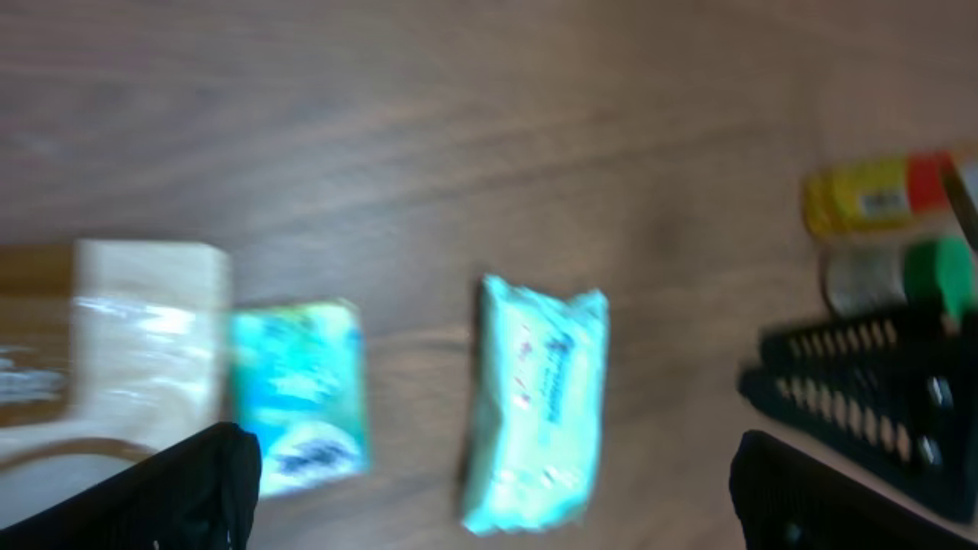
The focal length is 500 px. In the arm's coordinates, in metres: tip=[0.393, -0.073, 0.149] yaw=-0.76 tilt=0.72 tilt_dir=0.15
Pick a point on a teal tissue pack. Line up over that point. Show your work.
Teal tissue pack: at (544, 333)
Spot straight below the gripper: (339, 380)
Error right in the image ~ 0.106 m
Error up in the image ~ 0.019 m
Image right, in the arm's axes = (cos(yaw), sin(yaw)) = (cos(-0.76), sin(-0.76)) = (0.725, -0.689)
Image up, in the arm's axes = (-sin(yaw), cos(yaw)) = (0.689, 0.725)
Move = error right * image right + error up * image up = 0.106 * (0.725, -0.689) + 0.019 * (0.689, 0.725) = (0.090, -0.059) m
Goal = tip + move = (0.393, -0.073) + (0.090, -0.059) = (0.483, -0.132) m
Length of the move = sqrt(0.090**2 + (-0.059)**2) = 0.108 m
Lined up already (within 0.02 m)? 0.108 >= 0.02, so no
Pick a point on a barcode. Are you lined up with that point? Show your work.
Barcode: at (884, 203)
Spot straight below the gripper: (339, 380)
Error right in the image ~ 0.418 m
Error up in the image ~ 0.124 m
Image right, in the arm's axes = (cos(yaw), sin(yaw)) = (cos(-0.76), sin(-0.76)) = (0.725, -0.689)
Image up, in the arm's axes = (-sin(yaw), cos(yaw)) = (0.689, 0.725)
Move = error right * image right + error up * image up = 0.418 * (0.725, -0.689) + 0.124 * (0.689, 0.725) = (0.388, -0.198) m
Goal = tip + move = (0.393, -0.073) + (0.388, -0.198) = (0.781, -0.271) m
Length of the move = sqrt(0.388**2 + (-0.198)**2) = 0.436 m
Lined up (within 0.02 m)? 0.436 >= 0.02, so no
